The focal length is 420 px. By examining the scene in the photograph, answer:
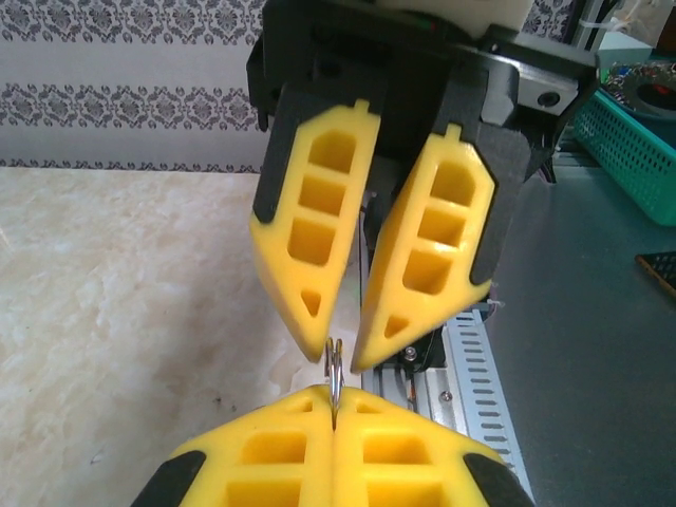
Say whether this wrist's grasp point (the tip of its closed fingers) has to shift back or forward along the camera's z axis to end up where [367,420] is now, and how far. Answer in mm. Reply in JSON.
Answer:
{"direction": "back", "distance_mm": 19}

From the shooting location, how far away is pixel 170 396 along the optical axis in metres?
0.374

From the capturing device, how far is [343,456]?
6.4 cm

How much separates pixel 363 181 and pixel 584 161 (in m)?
0.734

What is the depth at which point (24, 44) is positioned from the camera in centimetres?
60.8

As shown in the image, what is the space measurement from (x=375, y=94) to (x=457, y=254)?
47 mm

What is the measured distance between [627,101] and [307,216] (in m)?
0.743

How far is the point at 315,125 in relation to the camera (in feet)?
0.341

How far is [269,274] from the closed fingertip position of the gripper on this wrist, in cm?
3.5

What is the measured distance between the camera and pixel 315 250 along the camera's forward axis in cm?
10.9

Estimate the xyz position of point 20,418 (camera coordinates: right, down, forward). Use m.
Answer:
(-0.269, 0.140, 0.356)

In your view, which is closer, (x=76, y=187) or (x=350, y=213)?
(x=350, y=213)

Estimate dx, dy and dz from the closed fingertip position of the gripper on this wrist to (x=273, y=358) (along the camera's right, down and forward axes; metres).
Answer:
(-0.057, 0.065, 0.311)

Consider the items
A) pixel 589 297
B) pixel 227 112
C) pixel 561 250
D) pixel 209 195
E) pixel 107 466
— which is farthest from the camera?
pixel 227 112

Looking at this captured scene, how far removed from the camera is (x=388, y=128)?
0.135 meters

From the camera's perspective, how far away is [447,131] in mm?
106

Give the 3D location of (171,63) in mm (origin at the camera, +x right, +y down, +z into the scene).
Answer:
(-238, -288, 615)

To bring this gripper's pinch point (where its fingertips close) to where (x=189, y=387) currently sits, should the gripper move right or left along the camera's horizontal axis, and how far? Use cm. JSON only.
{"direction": "left", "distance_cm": 13.1}

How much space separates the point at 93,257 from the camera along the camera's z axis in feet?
1.667

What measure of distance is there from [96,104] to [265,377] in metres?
0.551

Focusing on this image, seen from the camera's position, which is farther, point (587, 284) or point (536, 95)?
point (587, 284)

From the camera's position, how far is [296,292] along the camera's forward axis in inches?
3.97

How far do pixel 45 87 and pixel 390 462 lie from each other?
0.796 meters

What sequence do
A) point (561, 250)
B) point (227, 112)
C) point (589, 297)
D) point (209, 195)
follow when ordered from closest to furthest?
point (589, 297), point (561, 250), point (209, 195), point (227, 112)

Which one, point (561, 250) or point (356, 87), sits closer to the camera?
point (356, 87)

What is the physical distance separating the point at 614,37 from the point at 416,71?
0.943 meters

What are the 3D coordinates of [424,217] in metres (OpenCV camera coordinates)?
(0.024, -0.010, 0.106)
